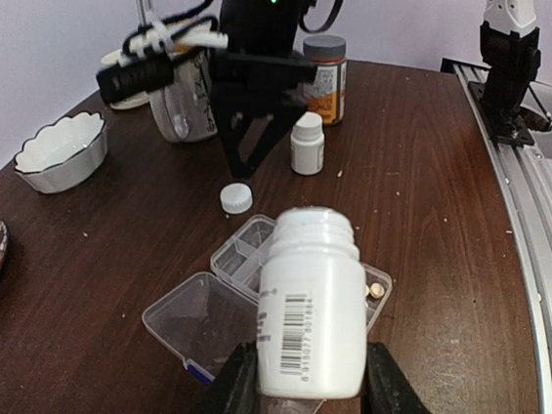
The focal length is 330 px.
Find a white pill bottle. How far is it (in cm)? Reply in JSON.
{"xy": [312, 338], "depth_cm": 7.6}
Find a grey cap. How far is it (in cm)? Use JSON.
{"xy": [318, 47], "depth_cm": 34.8}
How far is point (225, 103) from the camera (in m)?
0.20
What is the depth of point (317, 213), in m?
0.10
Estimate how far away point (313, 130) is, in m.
0.31
